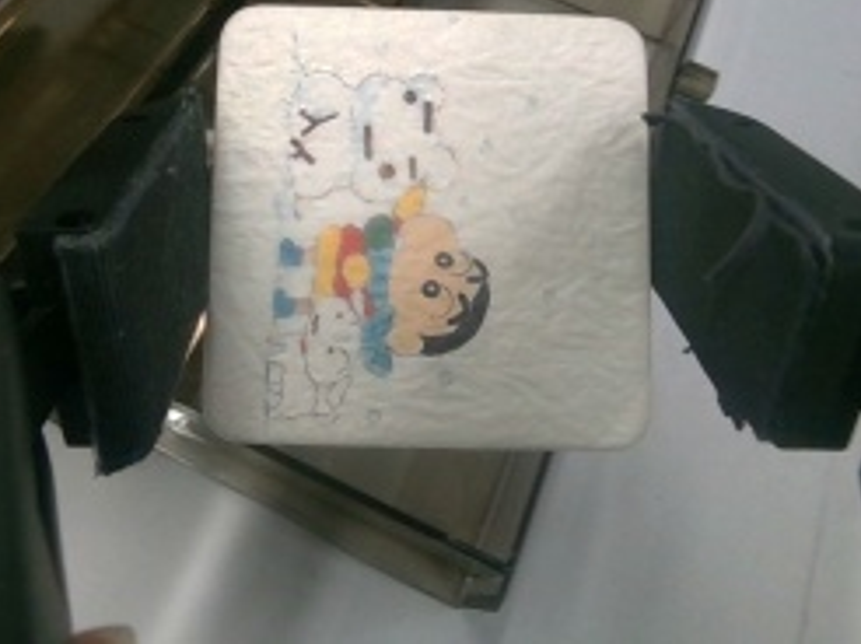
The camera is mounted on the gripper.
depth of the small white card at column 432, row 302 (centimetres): 8.8
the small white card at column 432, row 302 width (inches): 2.0
